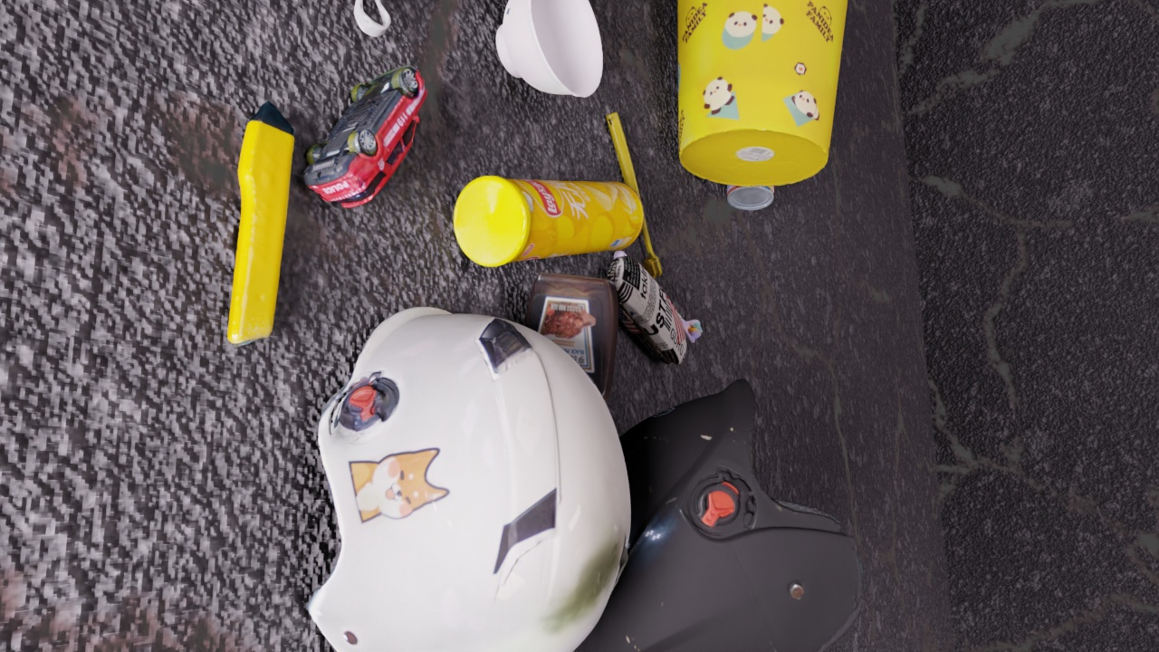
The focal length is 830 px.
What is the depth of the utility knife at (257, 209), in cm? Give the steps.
Edges: (269, 101), (244, 344)
Actual span parallel to the image plane: about 14.7 cm
Span in pixels = sqrt((269 - 244)^2 + (344 - 101)^2) = 244 px
Distance from the camera = focal length * actual span / span in pixels = 830 * 14.7 / 244 = 50.0 cm
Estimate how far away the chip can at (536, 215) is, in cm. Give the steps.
Edges: (452, 221), (644, 221)
Actual span parallel to the image plane: about 17.1 cm
Span in pixels = 644 - 452 = 192 px
Distance from the camera = focal length * actual span / span in pixels = 830 * 17.1 / 192 = 73.9 cm
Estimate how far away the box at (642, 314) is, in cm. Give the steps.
Edges: (611, 260), (681, 363)
Actual span parallel to the image plane: about 13.5 cm
Span in pixels = sqrt((681 - 611)^2 + (363 - 260)^2) = 125 px
Distance from the camera = focal length * actual span / span in pixels = 830 * 13.5 / 125 = 89.6 cm
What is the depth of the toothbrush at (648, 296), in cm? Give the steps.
Edges: (607, 271), (686, 350)
Actual span parallel to the image plane: about 12.8 cm
Span in pixels = sqrt((686 - 607)^2 + (350 - 271)^2) = 112 px
Distance from the camera = focal length * actual span / span in pixels = 830 * 12.8 / 112 = 94.9 cm
